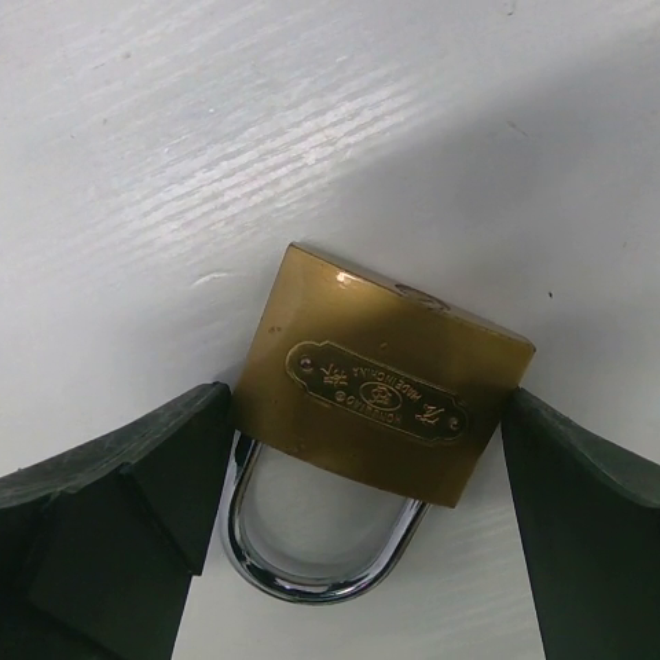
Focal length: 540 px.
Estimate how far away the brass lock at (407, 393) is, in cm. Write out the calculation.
Real size ≈ 6.6 cm
Opposite edges: (255, 334), (494, 427)
Size in the image = √((494 - 255)² + (427 - 334)²) = 256 px
Depth = focal length × real size / size in the image = 540 × 6.6 / 256 = 13.9 cm
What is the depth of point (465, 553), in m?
0.165
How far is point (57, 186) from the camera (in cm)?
13.7
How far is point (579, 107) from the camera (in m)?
0.132
